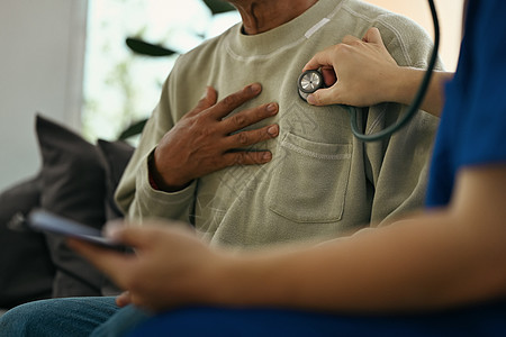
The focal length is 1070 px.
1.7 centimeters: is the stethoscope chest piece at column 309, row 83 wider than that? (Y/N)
Y.
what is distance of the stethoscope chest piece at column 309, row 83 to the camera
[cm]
Its depth is about 151 centimeters.
